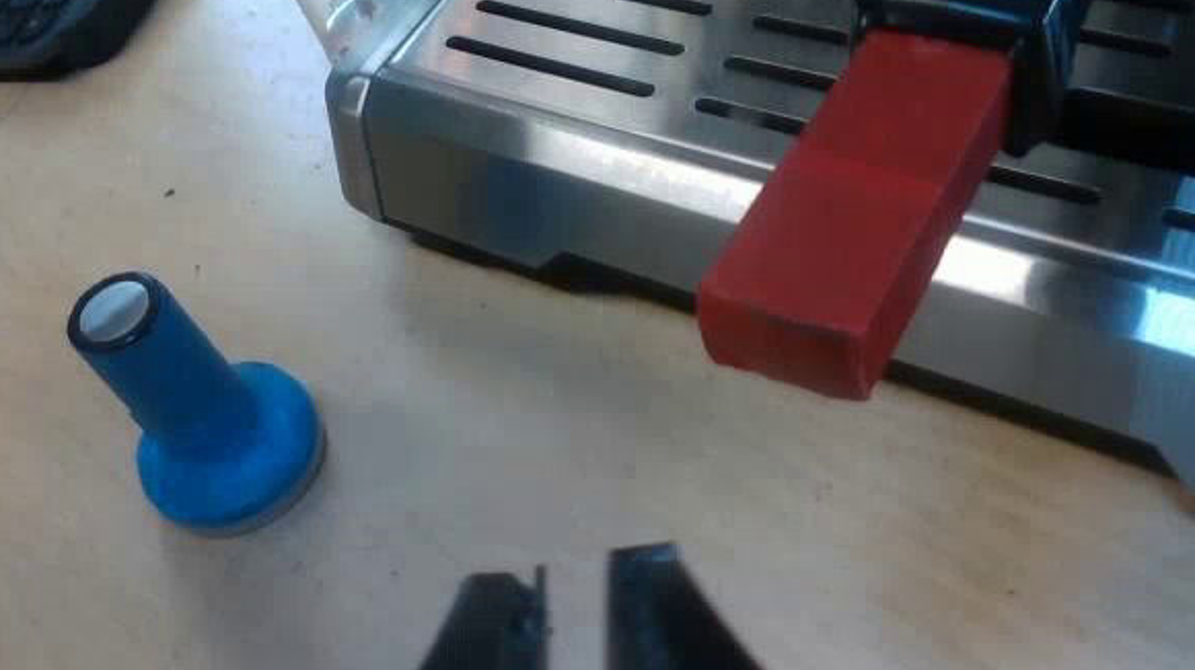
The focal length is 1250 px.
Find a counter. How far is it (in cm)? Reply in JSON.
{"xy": [496, 451], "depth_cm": 33.6}
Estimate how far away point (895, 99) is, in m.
0.159
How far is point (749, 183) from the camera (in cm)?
29.5
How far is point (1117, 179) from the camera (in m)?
0.268
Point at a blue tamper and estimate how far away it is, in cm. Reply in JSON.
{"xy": [208, 410], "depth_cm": 32.1}
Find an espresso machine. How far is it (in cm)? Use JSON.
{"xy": [558, 163], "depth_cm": 31.9}
